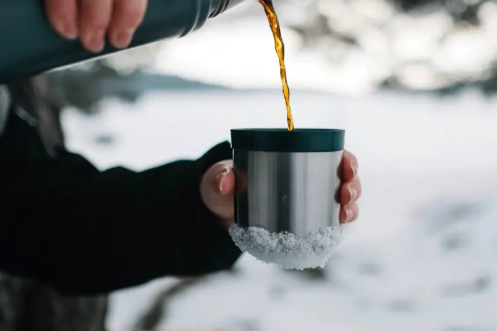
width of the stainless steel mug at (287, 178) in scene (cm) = 7.3
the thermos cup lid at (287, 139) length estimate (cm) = 7.6
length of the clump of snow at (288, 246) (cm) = 7.5
